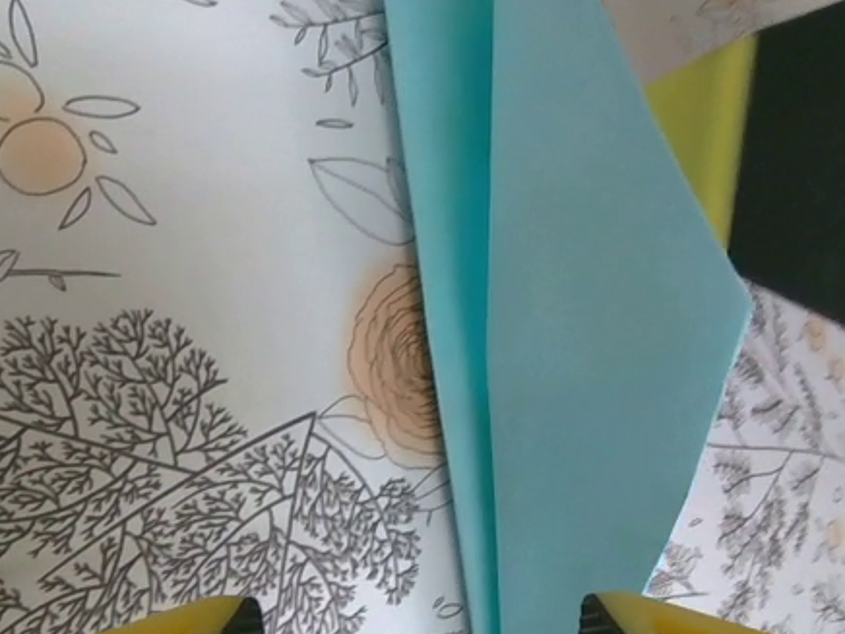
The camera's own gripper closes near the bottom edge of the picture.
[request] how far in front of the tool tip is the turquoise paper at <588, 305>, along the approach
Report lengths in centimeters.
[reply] 5.5 cm
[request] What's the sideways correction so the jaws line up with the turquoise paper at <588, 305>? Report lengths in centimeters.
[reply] Right 3.0 cm
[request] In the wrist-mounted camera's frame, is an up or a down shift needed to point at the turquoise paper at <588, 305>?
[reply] Up
